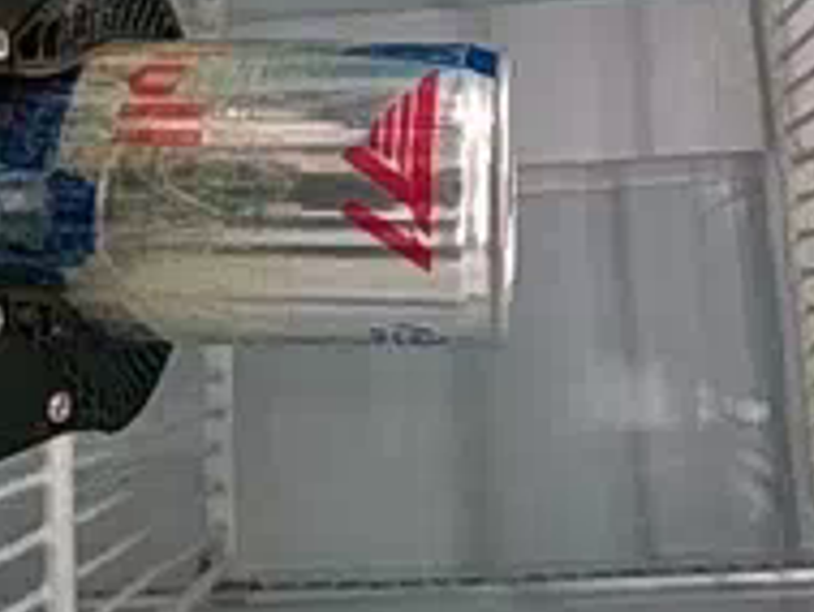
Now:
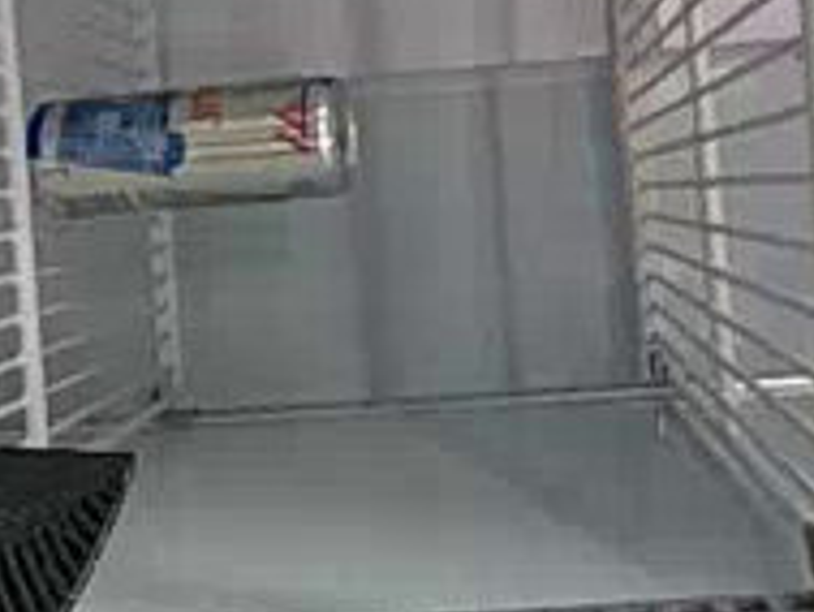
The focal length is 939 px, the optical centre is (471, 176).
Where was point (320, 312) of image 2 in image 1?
[408, 459]
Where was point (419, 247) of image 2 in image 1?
[531, 380]
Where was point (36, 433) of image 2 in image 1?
out of view
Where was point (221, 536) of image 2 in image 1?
out of view
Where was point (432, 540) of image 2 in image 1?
out of view
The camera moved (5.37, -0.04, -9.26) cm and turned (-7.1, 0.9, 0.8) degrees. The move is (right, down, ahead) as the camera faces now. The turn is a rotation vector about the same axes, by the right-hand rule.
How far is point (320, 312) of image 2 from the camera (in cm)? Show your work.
Match in image 1: (408, 459)
Lens distortion: small
Without the rotation = (408, 459) rotated by (7.1, -0.9, -0.8) degrees = (398, 337)
Shift in x = 398 − 320 = 78 px
Pixels from centre = 398 − 471 = -73 px
Depth = (focal length × move right − pixels from centre × move ahead) / shift = (939 × 5.37 − (-73) × (-9.26)) / 78 = (5042.43 − 675.98) / 78 = 4366.45 / 78 = 56.0 cm
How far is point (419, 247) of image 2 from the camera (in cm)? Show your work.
Match in image 1: (531, 380)
Lens distortion: small
Without the rotation = (531, 380) rotated by (7.1, -0.9, -0.8) degrees = (517, 260)
Shift in x = 517 − 419 = 98 px
Pixels from centre = 517 − 471 = 46 px
Depth = (focal length × move right − pixels from centre × move ahead) / shift = (939 × 5.37 − 46 × (-9.26)) / 98 = (5042.43 − (-425.96)) / 98 = 5468.39 / 98 = 55.8 cm
